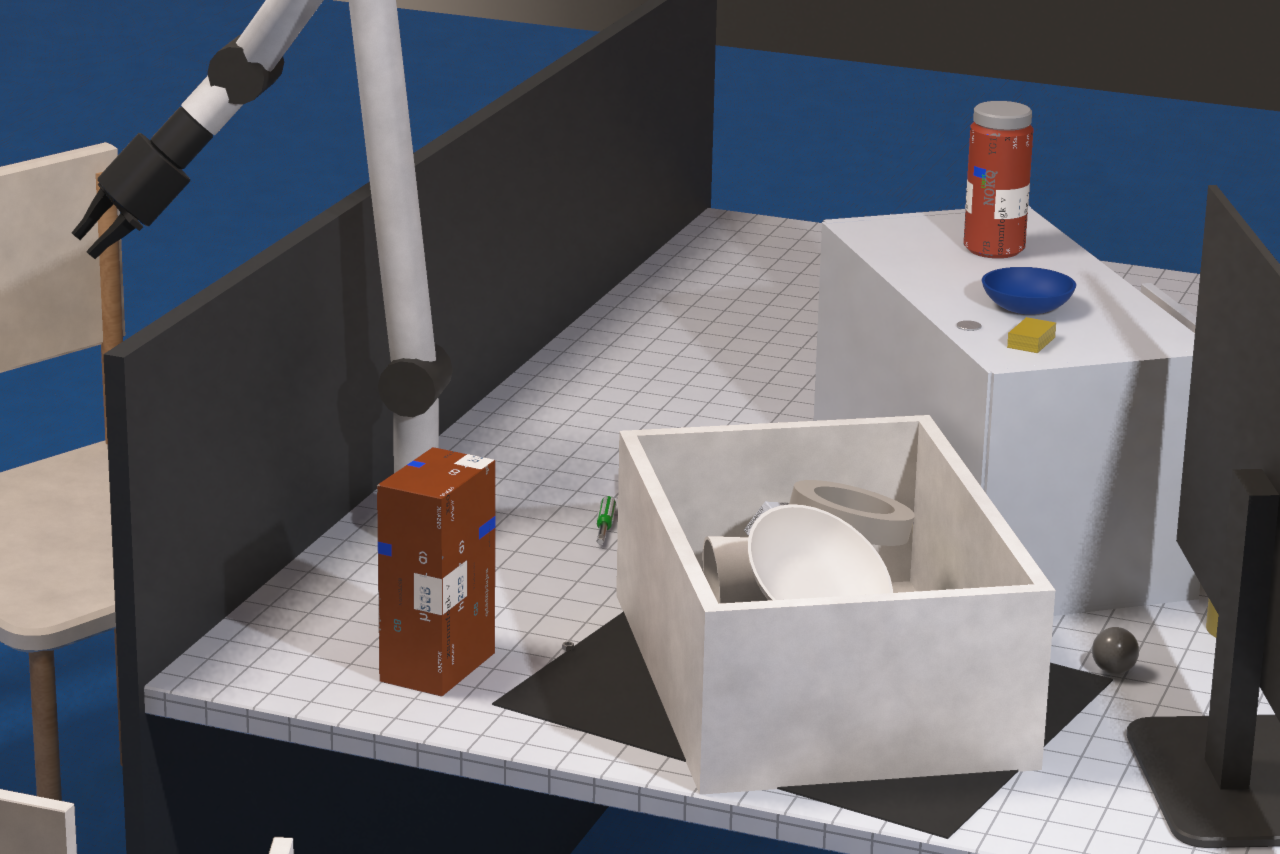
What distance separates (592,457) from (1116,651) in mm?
704

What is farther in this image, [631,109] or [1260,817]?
[631,109]

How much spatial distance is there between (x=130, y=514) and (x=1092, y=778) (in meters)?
0.862

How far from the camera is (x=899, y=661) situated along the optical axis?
8.813 ft

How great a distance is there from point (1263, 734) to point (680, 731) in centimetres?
51.1

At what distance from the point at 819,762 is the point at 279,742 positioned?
679 mm

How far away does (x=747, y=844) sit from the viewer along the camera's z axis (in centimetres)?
407.7

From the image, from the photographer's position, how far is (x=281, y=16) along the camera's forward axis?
3.056m

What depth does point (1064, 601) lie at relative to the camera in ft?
9.966

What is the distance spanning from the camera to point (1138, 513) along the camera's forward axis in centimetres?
302.6

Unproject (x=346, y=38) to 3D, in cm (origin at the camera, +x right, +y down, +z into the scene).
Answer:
(-70.1, -92.8, 765.0)

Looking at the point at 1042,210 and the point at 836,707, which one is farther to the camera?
the point at 1042,210

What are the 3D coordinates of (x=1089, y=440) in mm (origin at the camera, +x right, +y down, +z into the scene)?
(418, 13, 2980)

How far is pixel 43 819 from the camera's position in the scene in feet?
7.748

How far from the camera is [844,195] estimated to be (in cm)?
658.9

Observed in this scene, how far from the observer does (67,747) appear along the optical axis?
168.69 inches

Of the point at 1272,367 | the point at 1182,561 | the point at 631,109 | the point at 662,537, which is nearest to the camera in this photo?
the point at 1272,367
